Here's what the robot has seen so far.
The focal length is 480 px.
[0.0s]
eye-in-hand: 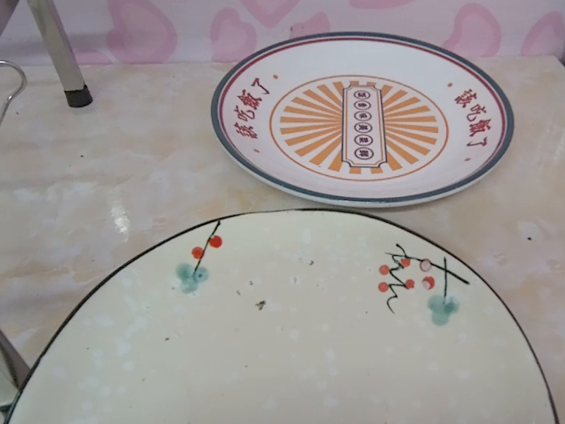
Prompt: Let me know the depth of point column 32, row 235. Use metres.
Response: 0.282 m.

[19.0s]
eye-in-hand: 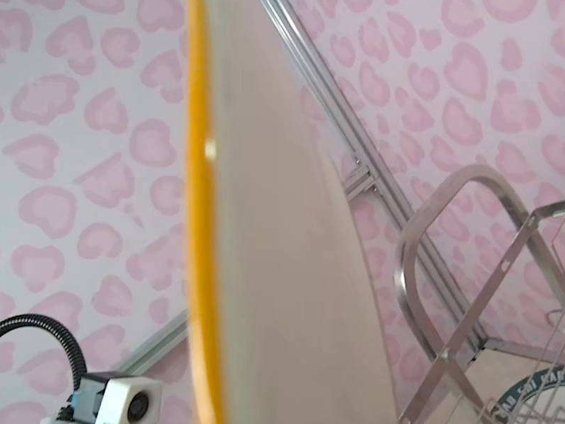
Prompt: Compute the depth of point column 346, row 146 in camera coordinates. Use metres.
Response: Approximately 0.879 m.

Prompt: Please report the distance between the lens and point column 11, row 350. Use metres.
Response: It's about 0.725 m away.

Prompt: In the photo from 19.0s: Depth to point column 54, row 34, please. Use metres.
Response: Looks like 0.775 m.

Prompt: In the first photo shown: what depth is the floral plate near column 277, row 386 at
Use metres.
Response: The floral plate near column 277, row 386 sits about 0.202 m away.

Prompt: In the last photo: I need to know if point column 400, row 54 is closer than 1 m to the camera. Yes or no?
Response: yes

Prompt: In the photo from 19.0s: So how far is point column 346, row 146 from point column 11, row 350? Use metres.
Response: Straight line: 0.590 m.

